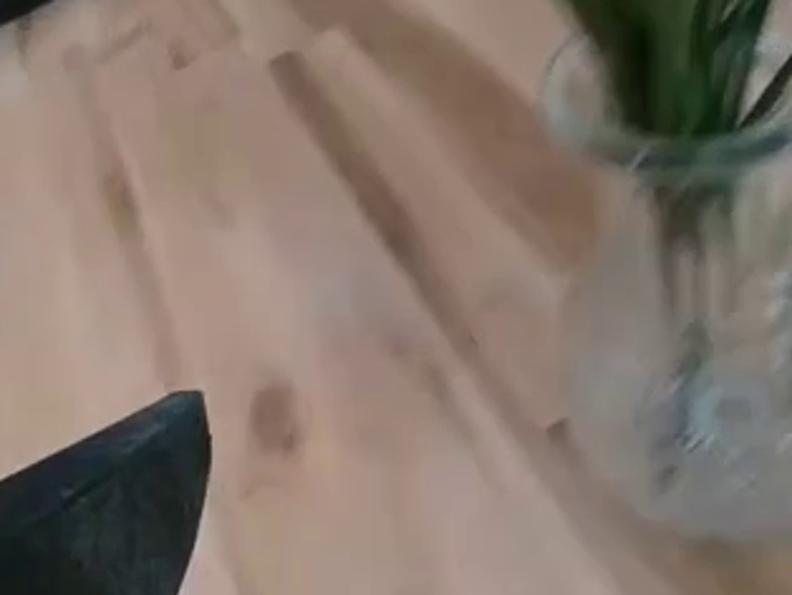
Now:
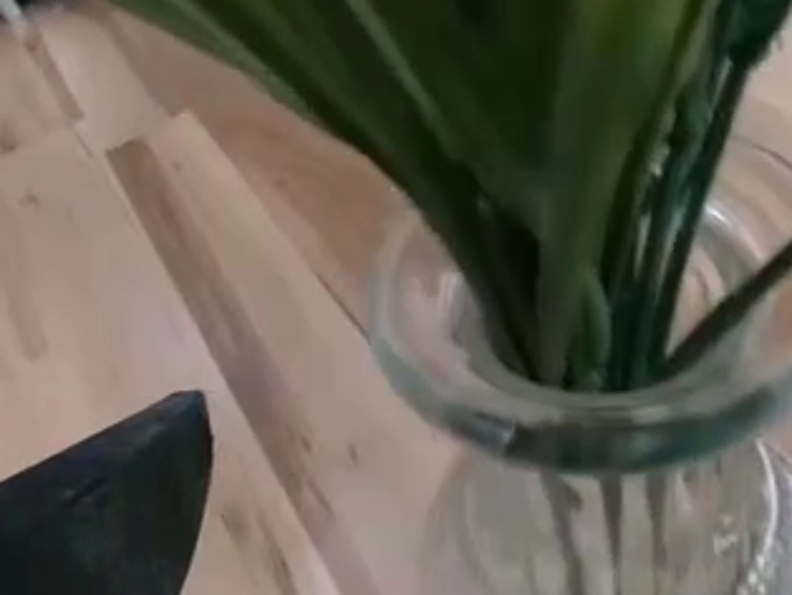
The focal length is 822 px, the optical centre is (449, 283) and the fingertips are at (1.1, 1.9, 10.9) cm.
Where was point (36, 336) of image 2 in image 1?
[225, 213]
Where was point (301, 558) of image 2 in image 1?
[453, 372]
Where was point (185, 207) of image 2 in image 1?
[341, 108]
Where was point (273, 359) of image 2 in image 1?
[423, 225]
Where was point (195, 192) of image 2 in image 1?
[348, 96]
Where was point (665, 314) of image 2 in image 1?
[738, 98]
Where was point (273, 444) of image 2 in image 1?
[428, 288]
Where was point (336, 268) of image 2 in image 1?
[474, 157]
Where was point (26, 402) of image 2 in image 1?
[223, 263]
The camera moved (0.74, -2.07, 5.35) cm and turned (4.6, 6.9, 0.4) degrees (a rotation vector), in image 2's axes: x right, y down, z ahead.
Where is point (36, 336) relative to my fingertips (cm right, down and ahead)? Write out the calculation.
In image 1: (225, 213)
Lens distortion: small
With the camera's turn undone = (225, 213) rotated by (-4.6, -6.9, -0.4) degrees = (115, 280)
Shift in x = 115 - 36 = 79 px
Pixels from centre = 115 - 449 = -334 px
Depth = (focal length * move right - pixels from centre * move ahead) / shift = (822 * 0.74 - (-334) * 5.35) / 79 = (608.28 - (-1786.9)) / 79 = 2395.18 / 79 = 30.3 cm
Right of the camera = (x - centre x) * depth / focal length = (36 - 449) * 30.3 / 822 = -15.2 cm
Down from the camera = (y - centre y) * depth / focal length = (336 - 283) * 30.3 / 822 = 2.0 cm
From the fingertips = (right, down, depth) - fingertips = (-15.2, 2.0, 30.3) - (1.1, 1.9, 10.9) = (-16.3, 0.1, 19.4) cm
Between the fingers? no
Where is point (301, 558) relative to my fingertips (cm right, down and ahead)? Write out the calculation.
In image 1: (453, 372)
Lens distortion: small
With the camera's turn undone = (453, 372) rotated by (-4.6, -6.9, -0.4) degrees = (354, 441)
Shift in y = 441 - 558 = -117 px
Pixels from centre = 441 - 283 = 158 px
Depth = (focal length * move down - pixels from centre * move ahead) / shift = (822 * (-2.07) - 158 * 5.35) / (-117) = (-1701.54 - 845.3) / (-117) = -2546.84 / (-117) = 21.8 cm
Right of the camera = (x - centre x) * depth / focal length = (301 - 449) * 21.8 / 822 = -3.9 cm
Down from the camera = (y - centre y) * depth / focal length = (558 - 283) * 21.8 / 822 = 7.3 cm
From the fingertips = (right, down, depth) - fingertips = (-3.9, 7.3, 21.8) - (1.1, 1.9, 10.9) = (-5.0, 5.4, 10.9) cm
Between the fingers? no
